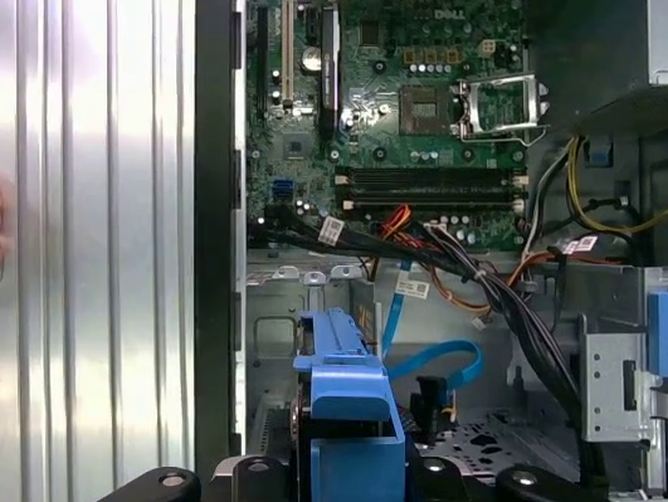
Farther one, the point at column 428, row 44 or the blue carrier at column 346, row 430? The point at column 428, row 44 is the more distant one.
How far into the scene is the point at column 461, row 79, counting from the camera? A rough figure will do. The camera is 17 inches from the point at column 461, row 79.
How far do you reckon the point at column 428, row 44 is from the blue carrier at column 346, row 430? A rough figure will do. I'd say 15 inches.
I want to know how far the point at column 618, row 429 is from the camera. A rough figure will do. Roughly 12 inches from the viewpoint.
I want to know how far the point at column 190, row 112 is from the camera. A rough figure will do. It's about 17 inches away.
